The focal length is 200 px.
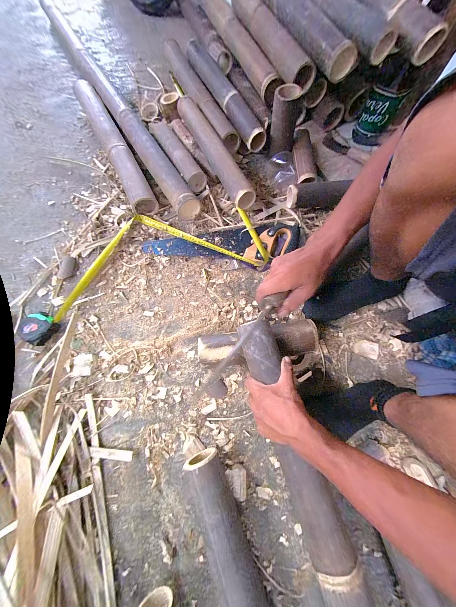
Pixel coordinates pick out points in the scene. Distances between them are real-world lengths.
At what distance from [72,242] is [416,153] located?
30.52 inches

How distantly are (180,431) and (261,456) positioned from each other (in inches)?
7.69

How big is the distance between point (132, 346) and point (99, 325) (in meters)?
0.119

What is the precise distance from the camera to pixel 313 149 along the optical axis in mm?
637

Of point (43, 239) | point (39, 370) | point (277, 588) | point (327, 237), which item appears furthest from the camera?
point (43, 239)

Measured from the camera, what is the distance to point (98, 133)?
706 mm

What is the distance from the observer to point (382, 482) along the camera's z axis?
23.5 centimetres

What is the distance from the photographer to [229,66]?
70.2cm

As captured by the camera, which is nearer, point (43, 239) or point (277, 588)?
point (277, 588)

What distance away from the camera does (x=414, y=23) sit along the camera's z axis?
1.478ft

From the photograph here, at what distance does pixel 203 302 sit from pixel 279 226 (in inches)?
11.64

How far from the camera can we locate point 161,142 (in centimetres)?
64.0

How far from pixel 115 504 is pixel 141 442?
0.121 meters

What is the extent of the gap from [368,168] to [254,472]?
2.058 ft

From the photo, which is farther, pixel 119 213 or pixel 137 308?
pixel 119 213

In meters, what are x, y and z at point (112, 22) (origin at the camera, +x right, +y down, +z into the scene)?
(-0.537, -1.314, 0.919)

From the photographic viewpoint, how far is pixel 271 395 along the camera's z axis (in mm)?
355

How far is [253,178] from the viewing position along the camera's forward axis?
0.677 metres

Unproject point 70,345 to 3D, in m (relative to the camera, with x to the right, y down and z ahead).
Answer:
(-0.418, 0.111, 0.524)

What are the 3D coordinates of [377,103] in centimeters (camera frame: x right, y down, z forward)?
(45.0, -60.2, 59.1)

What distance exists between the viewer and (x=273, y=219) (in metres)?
0.595

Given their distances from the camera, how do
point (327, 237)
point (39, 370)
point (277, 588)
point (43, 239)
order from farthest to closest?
1. point (43, 239)
2. point (39, 370)
3. point (277, 588)
4. point (327, 237)

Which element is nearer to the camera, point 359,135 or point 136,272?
point 136,272
